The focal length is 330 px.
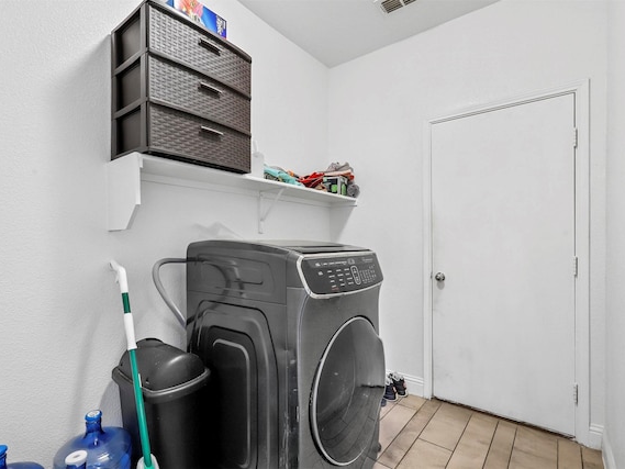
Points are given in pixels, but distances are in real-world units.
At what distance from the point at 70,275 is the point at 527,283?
2.47 metres

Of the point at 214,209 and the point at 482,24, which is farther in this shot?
the point at 482,24

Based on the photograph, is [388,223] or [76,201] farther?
[388,223]

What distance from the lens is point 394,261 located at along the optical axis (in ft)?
8.62

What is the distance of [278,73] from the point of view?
7.99 ft

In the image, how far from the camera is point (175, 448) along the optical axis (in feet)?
3.85

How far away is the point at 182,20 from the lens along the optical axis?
1.29 meters

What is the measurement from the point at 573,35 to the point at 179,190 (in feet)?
8.07

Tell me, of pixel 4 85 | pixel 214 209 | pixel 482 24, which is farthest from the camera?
pixel 482 24

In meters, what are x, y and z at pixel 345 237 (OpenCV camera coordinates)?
(0.29, 0.03, 2.87)

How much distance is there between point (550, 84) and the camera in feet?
6.69

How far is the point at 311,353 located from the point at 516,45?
2.34 meters

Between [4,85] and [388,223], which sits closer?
[4,85]

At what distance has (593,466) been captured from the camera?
5.69 feet

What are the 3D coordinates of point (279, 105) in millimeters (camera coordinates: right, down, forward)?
(-250, -964, 2436)

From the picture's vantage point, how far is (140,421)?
1.06 metres

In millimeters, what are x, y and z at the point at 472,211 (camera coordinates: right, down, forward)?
(1113, -160, 2292)

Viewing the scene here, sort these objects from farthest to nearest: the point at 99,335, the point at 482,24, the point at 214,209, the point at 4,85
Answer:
the point at 482,24
the point at 214,209
the point at 99,335
the point at 4,85

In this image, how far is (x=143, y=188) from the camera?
152 centimetres

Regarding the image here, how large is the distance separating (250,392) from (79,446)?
587 mm

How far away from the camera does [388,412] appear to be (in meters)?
2.25

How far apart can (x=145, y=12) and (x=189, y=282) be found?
111 centimetres

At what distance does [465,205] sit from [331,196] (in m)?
0.95
